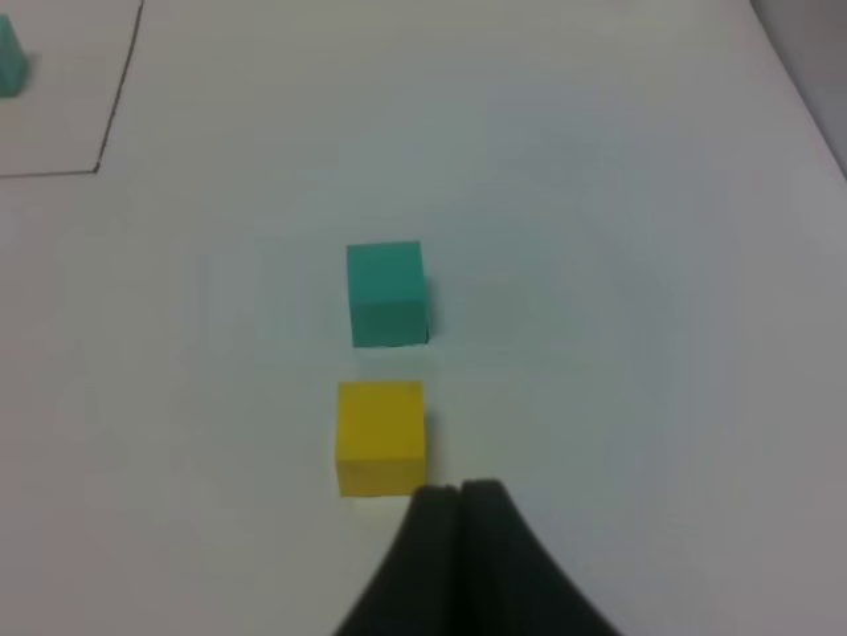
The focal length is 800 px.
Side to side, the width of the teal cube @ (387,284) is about 40 millimetres.
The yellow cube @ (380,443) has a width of 40 millimetres.
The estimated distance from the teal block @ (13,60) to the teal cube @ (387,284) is 343 millimetres.
